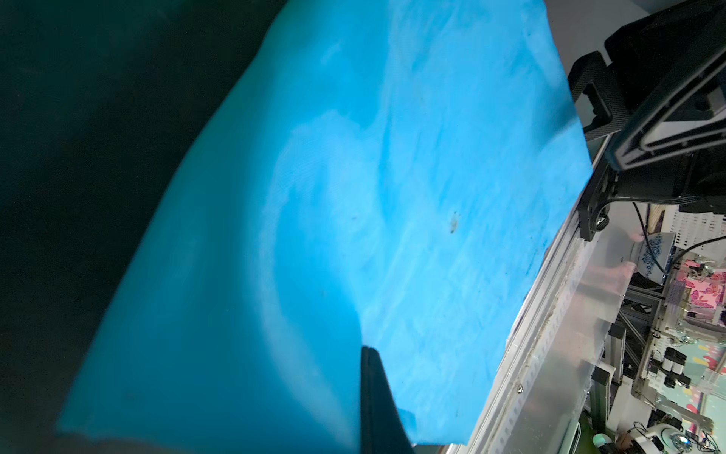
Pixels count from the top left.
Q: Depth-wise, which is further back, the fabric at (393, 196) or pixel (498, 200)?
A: Pixel (498, 200).
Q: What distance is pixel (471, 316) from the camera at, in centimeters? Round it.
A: 17 cm.
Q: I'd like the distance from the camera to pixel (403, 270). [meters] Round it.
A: 0.12 m.
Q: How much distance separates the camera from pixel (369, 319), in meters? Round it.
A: 0.11 m.
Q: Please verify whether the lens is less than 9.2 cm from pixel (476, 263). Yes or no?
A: No.
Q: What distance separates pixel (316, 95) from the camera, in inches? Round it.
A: 3 in.
